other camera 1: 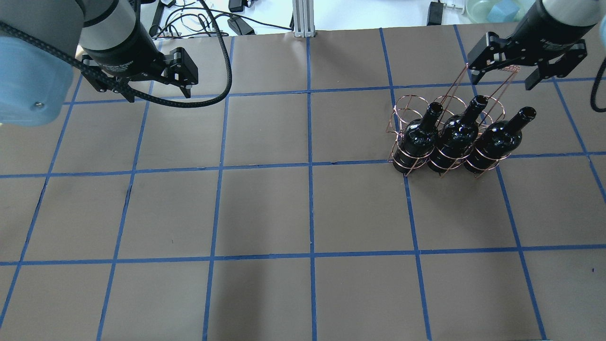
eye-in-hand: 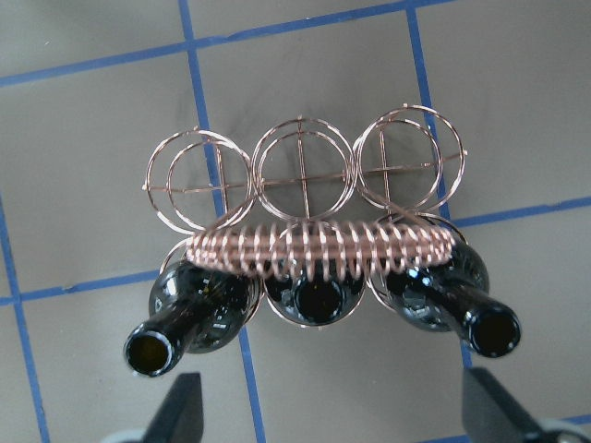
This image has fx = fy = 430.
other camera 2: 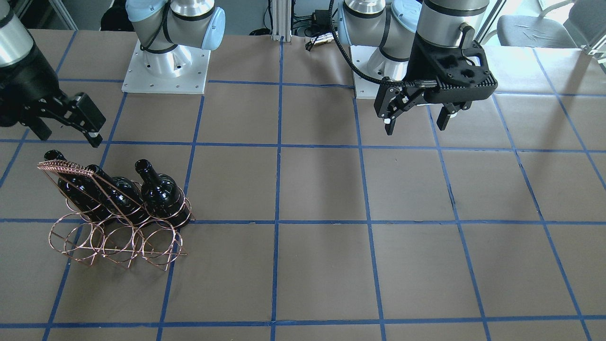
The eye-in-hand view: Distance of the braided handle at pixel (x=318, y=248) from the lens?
roughly 0.140 metres
